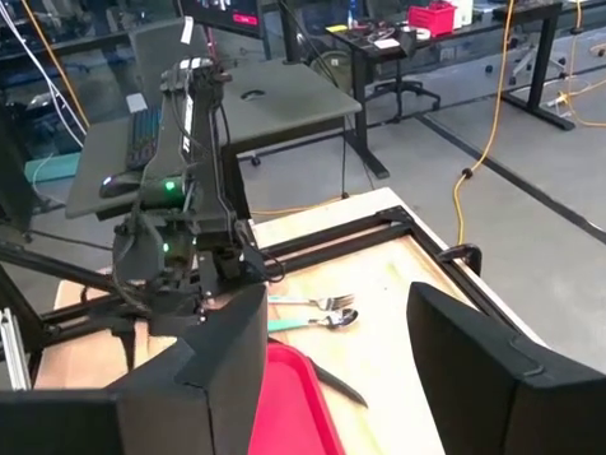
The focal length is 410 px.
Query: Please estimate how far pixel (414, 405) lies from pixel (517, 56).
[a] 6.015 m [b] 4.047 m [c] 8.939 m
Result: b
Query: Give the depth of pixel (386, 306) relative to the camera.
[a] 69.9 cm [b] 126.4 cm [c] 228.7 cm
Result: a
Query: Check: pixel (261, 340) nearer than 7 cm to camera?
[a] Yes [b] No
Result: b
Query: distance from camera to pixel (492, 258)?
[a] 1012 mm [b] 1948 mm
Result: b
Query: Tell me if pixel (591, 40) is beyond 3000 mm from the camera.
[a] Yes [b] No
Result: a
